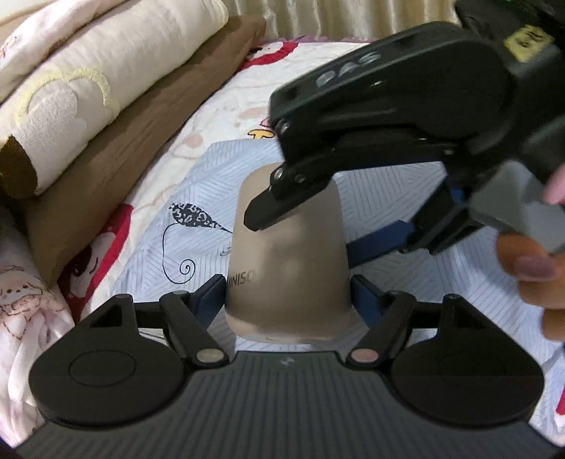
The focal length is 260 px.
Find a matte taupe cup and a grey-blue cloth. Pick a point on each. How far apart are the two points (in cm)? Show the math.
Matte taupe cup: at (289, 293), depth ~ 12.0 cm
Grey-blue cloth: at (183, 247), depth ~ 24.4 cm
Offset across the image ~ 10.2 cm
Depth offset = 24.4 - 12.0 = 12.4 cm
Distance = sqrt(offset across the image**2 + depth offset**2) = sqrt(10.2**2 + 12.4**2) = 16.1 cm
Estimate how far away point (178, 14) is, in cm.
30.8
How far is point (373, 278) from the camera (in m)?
0.183
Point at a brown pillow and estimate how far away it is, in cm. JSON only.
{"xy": [63, 219], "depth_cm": 25.3}
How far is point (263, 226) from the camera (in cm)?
12.9
